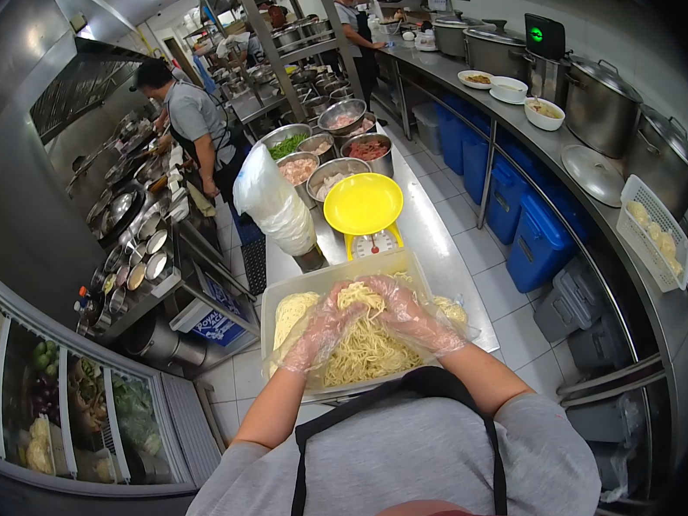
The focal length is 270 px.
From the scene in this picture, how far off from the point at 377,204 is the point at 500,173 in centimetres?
95.7

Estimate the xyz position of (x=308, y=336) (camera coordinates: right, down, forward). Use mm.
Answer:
(-54, 122, 399)

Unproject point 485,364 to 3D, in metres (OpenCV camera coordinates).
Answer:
(0.201, 0.148, 0.316)

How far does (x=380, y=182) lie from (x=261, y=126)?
1846mm

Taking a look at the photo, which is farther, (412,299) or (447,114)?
(447,114)

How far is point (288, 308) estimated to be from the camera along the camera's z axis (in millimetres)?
526

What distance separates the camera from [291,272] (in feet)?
2.256

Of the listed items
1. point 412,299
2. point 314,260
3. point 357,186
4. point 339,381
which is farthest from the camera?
point 314,260

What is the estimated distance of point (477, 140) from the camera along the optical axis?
124.2cm

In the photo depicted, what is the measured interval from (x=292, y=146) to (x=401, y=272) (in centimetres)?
73.2

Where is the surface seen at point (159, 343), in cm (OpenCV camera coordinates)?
(-93.7, 44.3, 108.1)

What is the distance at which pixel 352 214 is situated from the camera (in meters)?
0.538

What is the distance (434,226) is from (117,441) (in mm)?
1403

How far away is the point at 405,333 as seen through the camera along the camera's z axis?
394mm

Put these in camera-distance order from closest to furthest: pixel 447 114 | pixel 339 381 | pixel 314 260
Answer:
1. pixel 339 381
2. pixel 314 260
3. pixel 447 114

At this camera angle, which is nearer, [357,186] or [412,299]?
[412,299]

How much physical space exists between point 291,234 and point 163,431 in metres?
1.161

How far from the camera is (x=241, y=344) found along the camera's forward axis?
1480 mm

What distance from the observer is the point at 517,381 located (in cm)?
29.5

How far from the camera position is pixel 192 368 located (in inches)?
58.08

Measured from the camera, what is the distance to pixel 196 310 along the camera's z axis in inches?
42.14

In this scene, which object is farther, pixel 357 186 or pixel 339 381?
pixel 357 186

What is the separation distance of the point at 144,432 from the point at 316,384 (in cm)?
104.8
